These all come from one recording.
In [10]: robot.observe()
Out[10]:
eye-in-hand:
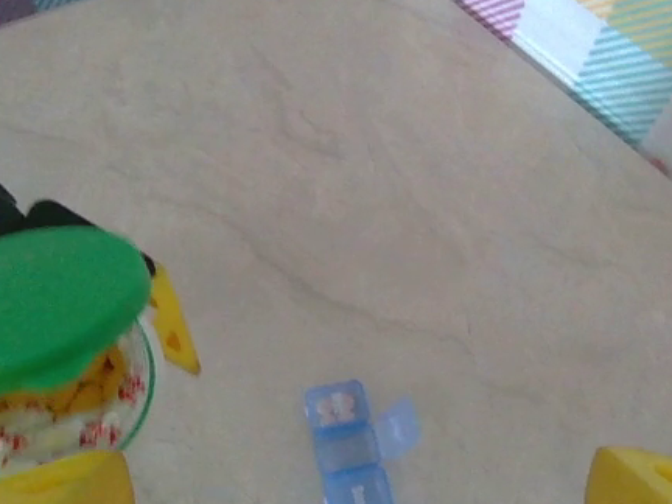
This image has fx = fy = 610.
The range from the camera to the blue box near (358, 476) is 373 mm.
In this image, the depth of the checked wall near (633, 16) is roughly 515 mm.
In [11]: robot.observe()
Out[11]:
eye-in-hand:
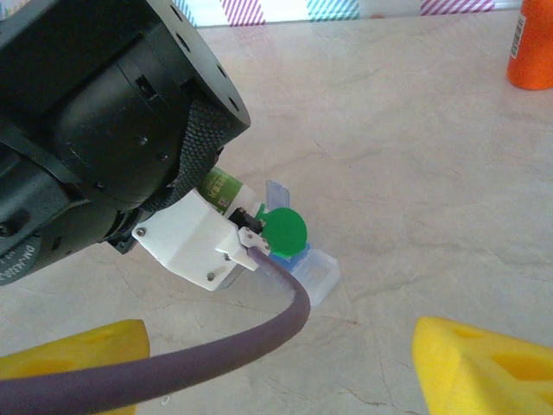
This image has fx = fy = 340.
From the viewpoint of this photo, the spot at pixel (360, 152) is 351 mm away.
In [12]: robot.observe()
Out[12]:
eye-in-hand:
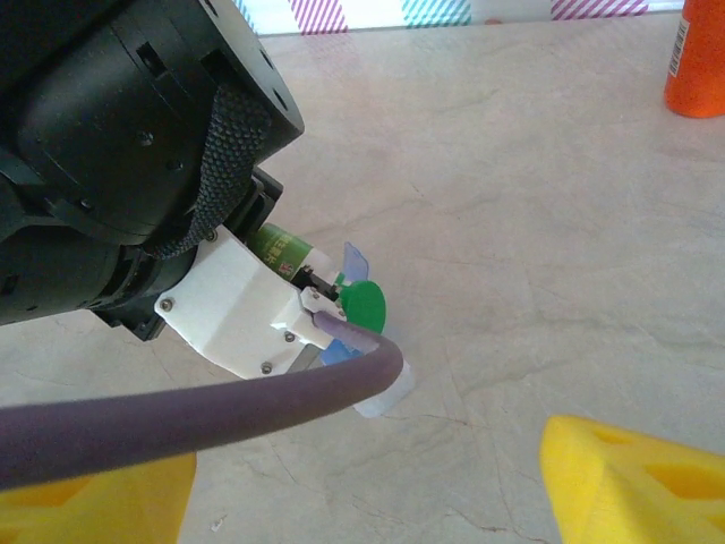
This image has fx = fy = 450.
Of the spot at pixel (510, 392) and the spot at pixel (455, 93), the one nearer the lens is the spot at pixel (510, 392).
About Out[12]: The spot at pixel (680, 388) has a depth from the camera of 229 mm.
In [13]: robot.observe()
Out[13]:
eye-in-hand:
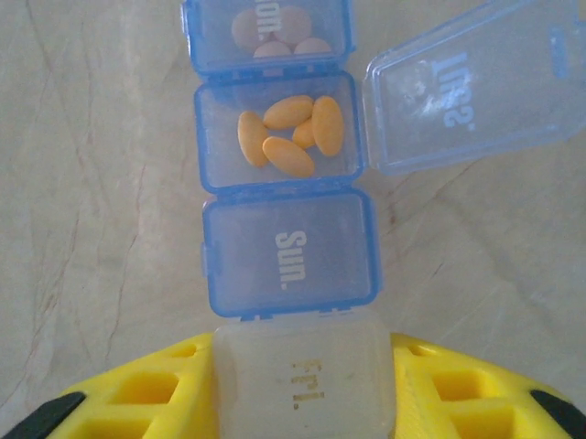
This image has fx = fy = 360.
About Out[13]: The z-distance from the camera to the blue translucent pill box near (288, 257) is 81 mm.
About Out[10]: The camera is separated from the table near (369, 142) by 553 mm.
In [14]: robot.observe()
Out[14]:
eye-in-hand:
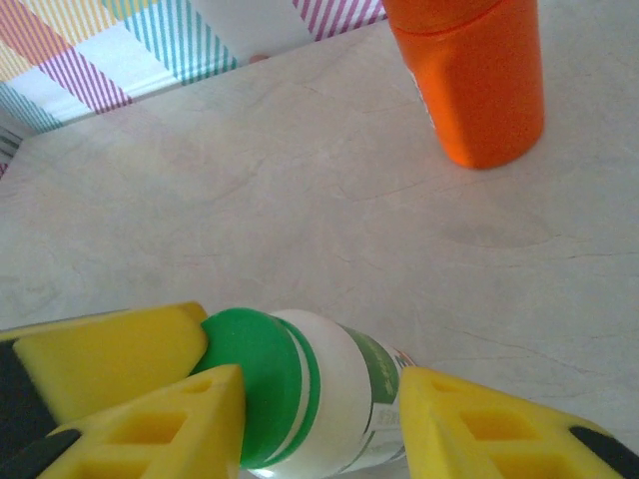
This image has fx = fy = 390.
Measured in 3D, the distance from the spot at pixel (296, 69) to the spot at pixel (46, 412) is 313 mm.
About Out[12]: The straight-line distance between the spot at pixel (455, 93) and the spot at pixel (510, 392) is 308 mm.
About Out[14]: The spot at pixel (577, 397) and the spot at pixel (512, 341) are 29 mm apart.
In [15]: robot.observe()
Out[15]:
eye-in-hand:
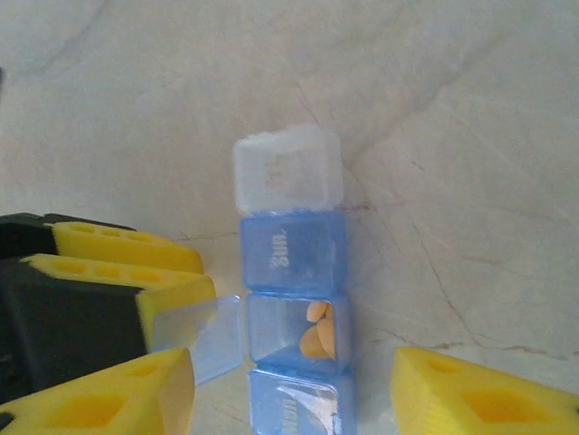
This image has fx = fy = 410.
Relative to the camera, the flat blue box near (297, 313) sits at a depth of 155 mm.
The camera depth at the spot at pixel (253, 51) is 176 mm.
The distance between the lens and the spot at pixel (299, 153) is 145 mm.
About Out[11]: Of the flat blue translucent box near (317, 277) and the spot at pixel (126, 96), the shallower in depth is the spot at pixel (126, 96).
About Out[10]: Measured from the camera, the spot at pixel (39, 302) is 94 mm away.
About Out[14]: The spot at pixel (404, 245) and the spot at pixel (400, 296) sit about 28 mm from each other.
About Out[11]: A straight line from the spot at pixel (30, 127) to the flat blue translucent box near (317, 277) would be 224 mm long.
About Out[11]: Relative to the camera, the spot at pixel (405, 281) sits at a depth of 260 mm.
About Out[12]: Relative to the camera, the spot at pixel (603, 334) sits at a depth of 258 mm.
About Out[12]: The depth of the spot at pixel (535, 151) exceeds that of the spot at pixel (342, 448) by 92 mm.
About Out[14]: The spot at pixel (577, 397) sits 148 mm from the camera.
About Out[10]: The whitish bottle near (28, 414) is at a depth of 102 mm.
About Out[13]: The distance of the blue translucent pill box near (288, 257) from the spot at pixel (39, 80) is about 115 mm.
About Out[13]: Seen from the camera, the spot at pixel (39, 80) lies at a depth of 126 mm.
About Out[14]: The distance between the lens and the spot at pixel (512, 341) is 166 mm.
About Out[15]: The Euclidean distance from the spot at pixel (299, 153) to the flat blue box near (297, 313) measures 60 mm.
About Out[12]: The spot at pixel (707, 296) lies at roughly 251 mm from the camera.
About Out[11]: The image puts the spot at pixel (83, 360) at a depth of 68 mm.
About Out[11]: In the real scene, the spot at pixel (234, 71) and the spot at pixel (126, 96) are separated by 455 mm, point to point.
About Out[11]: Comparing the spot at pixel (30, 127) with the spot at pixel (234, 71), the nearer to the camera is the spot at pixel (30, 127).
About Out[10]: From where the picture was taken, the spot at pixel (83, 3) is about 639 mm away.
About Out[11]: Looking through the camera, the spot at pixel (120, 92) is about 115 mm away.
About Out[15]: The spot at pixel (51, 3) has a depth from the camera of 270 mm.
